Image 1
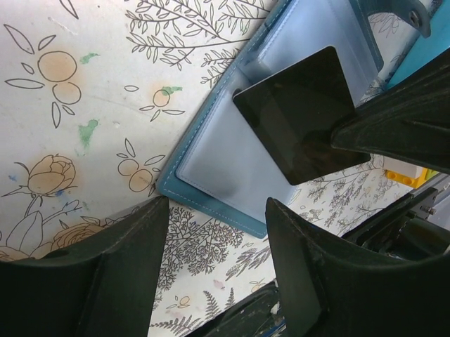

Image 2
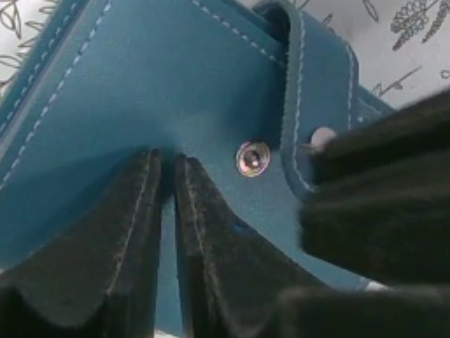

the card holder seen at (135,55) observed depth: 14.0 cm
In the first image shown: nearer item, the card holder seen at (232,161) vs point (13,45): point (13,45)
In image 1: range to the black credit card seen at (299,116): 15.1 cm
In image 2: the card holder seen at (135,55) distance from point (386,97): 8.5 cm
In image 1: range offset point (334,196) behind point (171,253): 8.9 cm
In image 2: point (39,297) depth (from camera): 7.5 cm
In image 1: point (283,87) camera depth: 13.9 cm
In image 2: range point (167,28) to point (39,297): 8.0 cm
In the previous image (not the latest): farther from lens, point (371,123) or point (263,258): point (263,258)
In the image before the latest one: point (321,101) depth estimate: 14.4 cm
